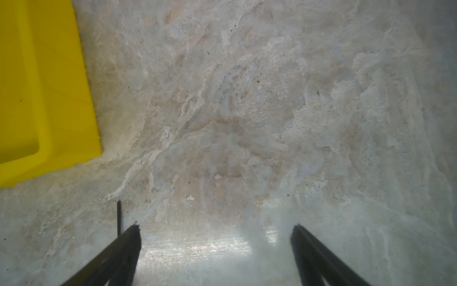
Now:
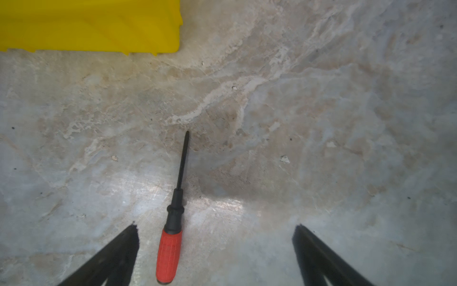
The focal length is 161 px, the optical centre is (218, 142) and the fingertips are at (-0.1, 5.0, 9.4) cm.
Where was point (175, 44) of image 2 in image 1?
[98, 150]
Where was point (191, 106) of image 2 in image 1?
[117, 183]
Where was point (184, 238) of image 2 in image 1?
[134, 283]
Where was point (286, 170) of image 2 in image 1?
[193, 205]
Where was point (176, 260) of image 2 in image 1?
out of view
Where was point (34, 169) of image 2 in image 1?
[20, 264]
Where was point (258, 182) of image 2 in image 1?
[176, 221]
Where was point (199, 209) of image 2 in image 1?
[140, 256]
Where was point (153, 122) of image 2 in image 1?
[96, 203]
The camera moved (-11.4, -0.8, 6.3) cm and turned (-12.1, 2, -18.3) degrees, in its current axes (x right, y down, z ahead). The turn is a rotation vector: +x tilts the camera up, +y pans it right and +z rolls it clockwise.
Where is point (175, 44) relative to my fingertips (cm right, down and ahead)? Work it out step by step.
Match in image 1: (98, 150)
Lens distortion: small
With the camera's turn undone = (98, 150) rotated by (12.1, -2, 18.3) degrees = (94, 74)
Parallax in x = 94 - 175 = -81 px
Pixels from centre = 94 - 218 = -124 px
Depth = (focal length × move right - pixels from centre × move ahead) / parallax = (161 × (-11.4) - (-124) × 6.3) / (-81) = (-1835.4 - (-781.2)) / (-81) = -1054.2 / (-81) = 13.0 cm
Right of the camera ≈ -3.5 cm
Down from the camera ≈ -7.4 cm
Offset = (right, down, depth) - fingertips = (-3.5, -7.4, 13.0) - (-0.1, 5.0, 9.4) = (-3.4, -12.4, 3.6) cm
Would closing now pinch that exact spot? no
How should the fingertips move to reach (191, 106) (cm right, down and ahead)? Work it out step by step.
Match in image 1: (117, 183)
Lens distortion: small
With the camera's turn undone = (117, 183) rotated by (12.1, -2, 18.3) degrees = (108, 114)
Parallax in x = 108 - 191 = -83 px
Pixels from centre = 108 - 218 = -110 px
Depth = (focal length × move right - pixels from centre × move ahead) / parallax = (161 × (-11.4) - (-110) × 6.3) / (-83) = (-1835.4 - (-693)) / (-83) = -1142.4 / (-83) = 13.8 cm
Right of the camera ≈ -2.4 cm
Down from the camera ≈ -2.9 cm
Offset = (right, down, depth) - fingertips = (-2.4, -2.9, 13.8) - (-0.1, 5.0, 9.4) = (-2.3, -7.9, 4.4) cm
Would closing now pinch that exact spot? no
